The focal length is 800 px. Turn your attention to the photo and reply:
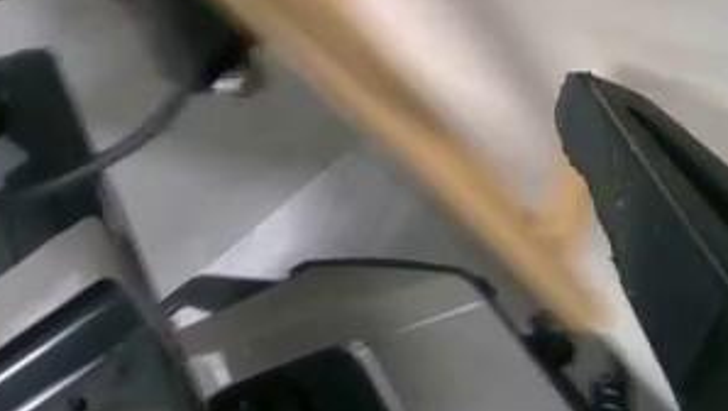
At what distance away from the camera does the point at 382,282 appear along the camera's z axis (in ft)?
2.968

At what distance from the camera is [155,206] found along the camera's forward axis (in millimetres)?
938

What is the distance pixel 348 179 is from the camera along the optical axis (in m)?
0.982

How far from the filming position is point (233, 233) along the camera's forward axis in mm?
1023

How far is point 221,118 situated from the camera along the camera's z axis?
34.98 inches

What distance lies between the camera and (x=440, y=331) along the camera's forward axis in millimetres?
848
